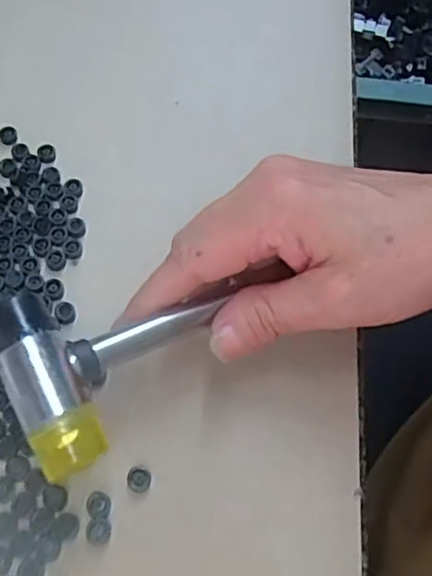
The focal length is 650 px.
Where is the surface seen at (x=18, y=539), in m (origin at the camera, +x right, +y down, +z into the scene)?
(-0.072, 0.091, 0.249)

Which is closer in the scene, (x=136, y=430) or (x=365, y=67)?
(x=136, y=430)

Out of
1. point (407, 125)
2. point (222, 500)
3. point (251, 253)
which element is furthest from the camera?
point (407, 125)

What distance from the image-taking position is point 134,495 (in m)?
0.26

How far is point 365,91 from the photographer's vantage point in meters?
0.46

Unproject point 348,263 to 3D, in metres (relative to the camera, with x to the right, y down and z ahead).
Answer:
(0.046, -0.009, 0.227)

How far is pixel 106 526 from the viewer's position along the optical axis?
9.95 inches

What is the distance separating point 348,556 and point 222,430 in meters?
0.06

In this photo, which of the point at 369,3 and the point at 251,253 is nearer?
the point at 251,253

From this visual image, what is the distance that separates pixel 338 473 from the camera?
27.0 cm

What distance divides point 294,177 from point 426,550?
0.17 meters

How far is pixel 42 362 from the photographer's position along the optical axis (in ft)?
0.74

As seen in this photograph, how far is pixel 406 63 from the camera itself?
19.91 inches

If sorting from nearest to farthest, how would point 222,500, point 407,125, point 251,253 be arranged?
1. point 251,253
2. point 222,500
3. point 407,125

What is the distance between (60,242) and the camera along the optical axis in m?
0.30

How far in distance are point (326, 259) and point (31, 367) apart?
0.11 metres

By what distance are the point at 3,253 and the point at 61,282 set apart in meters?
0.03

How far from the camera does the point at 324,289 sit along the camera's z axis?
233 mm

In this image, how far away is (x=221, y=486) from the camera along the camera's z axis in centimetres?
26.4

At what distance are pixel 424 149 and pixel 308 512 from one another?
32.9 centimetres

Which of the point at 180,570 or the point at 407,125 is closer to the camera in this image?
the point at 180,570

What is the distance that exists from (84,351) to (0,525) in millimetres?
74

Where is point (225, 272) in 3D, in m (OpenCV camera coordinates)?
(0.004, -0.006, 0.245)
